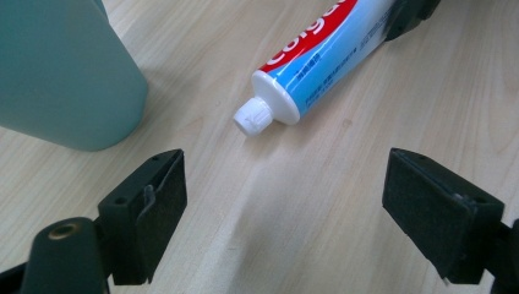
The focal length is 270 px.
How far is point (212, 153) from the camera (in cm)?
16.9
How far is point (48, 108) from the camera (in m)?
0.125
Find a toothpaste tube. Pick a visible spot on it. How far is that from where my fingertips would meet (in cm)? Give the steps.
Where the fingertips would meet: pixel (282, 164), depth ≈ 11.4 cm
Toothpaste tube: pixel (304, 70), depth ≈ 14.1 cm
Forward = object depth − fingertip depth = 14.1 − 11.4 = 2.7 cm
Right of the fingertips ≈ 1.4 cm
Down from the fingertips ≈ -4.8 cm
Total distance = √(forward² + right² + down²) = √(2.7² + 1.4² + (-4.8)²) = 5.7 cm
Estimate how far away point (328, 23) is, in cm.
14.8
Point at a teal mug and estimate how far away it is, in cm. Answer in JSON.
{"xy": [75, 86], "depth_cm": 12.7}
